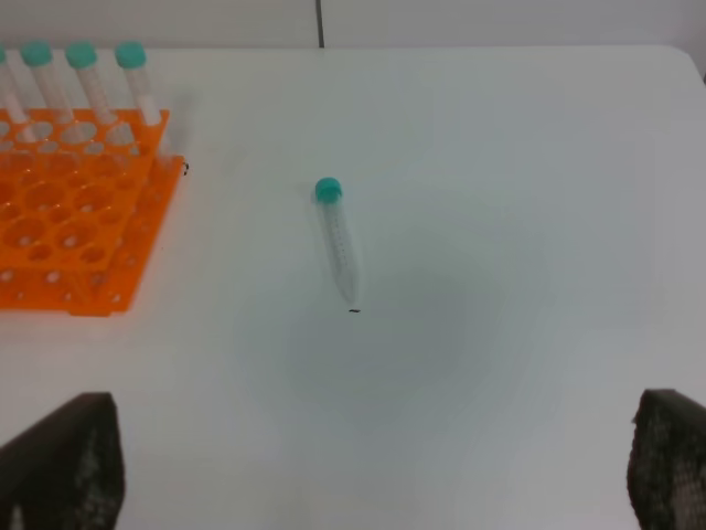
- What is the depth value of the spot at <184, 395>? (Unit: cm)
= 42.7
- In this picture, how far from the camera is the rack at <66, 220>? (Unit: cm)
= 46.9
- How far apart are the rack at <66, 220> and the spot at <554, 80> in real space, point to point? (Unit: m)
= 0.453
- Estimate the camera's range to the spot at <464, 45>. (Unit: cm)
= 69.2
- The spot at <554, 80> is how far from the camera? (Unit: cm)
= 64.8
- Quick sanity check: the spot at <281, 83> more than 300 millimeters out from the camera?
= yes
